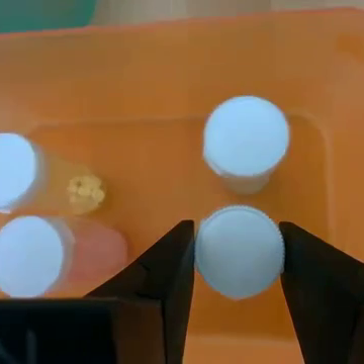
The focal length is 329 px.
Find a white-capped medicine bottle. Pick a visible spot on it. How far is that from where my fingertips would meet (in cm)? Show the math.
Where the fingertips would meet: pixel (237, 242), depth ≈ 11.0 cm
White-capped medicine bottle: pixel (240, 256), depth ≈ 9.3 cm
Forward = object depth - fingertip depth = 9.3 - 11.0 = -1.7 cm
Right of the fingertips ≈ -0.1 cm
Down from the fingertips ≈ 0.1 cm
Straight-line distance = √(forward² + right² + down²) = √((-1.7)² + (-0.1)² + 0.1²) = 1.7 cm
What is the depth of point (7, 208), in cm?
11.1
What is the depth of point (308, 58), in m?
0.123
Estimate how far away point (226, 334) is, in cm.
15.3
